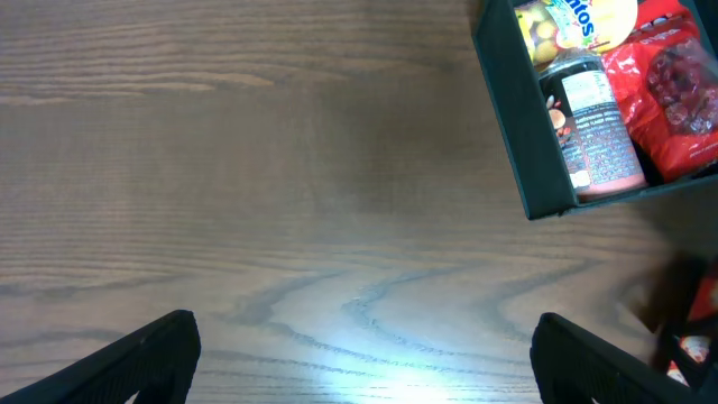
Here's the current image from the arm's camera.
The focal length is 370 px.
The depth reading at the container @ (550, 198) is 270 millimeters.
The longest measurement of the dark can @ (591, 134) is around 102 millimeters.
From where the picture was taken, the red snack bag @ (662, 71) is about 277 millimeters away.
